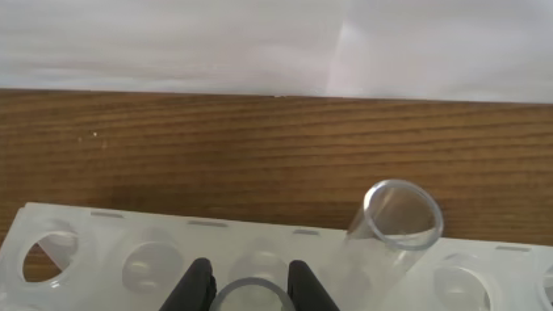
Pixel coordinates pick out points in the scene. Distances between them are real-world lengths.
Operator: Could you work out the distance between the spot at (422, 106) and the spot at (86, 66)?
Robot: 0.227 m
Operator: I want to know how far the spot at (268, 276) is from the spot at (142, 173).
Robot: 0.150 m
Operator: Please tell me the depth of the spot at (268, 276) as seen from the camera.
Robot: 0.123 m
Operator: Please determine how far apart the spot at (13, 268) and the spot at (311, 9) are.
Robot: 0.189 m
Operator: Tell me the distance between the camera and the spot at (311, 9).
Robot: 0.236 m
